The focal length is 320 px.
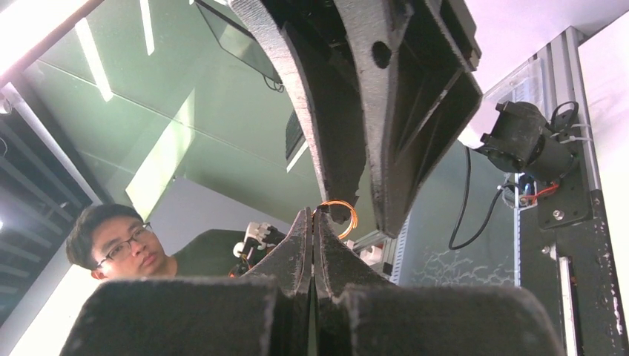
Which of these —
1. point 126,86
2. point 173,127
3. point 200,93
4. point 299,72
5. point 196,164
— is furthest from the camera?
point 196,164

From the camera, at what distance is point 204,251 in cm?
88.2

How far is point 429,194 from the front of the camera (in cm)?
82.6

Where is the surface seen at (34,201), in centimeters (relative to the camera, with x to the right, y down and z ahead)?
(-229.9, 18.7, 257.1)

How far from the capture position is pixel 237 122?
5.491 feet

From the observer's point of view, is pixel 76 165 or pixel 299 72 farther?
pixel 76 165

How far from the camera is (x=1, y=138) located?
222.2cm

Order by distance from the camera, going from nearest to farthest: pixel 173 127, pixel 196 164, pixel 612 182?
pixel 612 182
pixel 173 127
pixel 196 164

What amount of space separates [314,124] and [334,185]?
31 millimetres

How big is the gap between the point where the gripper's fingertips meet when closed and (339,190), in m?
0.020

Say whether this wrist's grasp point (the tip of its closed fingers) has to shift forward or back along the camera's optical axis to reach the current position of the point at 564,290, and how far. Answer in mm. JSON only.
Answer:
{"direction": "forward", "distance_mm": 253}

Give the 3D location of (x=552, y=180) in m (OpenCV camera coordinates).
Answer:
(0.352, 0.003, 0.473)

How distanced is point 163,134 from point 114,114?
1.005ft

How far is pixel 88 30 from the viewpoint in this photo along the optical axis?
144.5 centimetres

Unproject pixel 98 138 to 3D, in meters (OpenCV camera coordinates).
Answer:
(-1.511, -0.276, 2.186)

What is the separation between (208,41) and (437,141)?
1.385 m

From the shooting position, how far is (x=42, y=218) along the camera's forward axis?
8.779 ft

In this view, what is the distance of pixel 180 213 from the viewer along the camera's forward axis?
224.3cm

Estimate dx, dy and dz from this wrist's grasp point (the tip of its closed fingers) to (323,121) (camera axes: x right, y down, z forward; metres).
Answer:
(0.005, -0.043, 0.000)

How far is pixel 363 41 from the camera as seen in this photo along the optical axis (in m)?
0.111

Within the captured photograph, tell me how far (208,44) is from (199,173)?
1080 millimetres

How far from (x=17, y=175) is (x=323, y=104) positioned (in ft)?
10.435

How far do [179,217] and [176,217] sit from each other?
0.59 inches

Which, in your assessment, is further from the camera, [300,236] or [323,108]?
[323,108]

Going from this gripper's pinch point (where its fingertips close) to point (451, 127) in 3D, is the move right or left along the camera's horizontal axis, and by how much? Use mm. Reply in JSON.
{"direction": "right", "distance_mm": 64}

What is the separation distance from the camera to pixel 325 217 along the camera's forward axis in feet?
0.428
